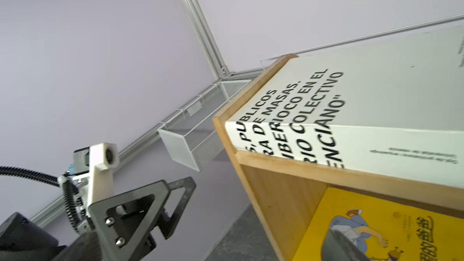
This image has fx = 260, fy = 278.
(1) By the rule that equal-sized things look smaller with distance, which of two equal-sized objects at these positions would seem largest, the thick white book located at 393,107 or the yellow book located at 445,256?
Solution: the thick white book
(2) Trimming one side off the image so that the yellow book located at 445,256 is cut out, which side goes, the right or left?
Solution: right
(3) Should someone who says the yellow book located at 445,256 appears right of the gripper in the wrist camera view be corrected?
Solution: no
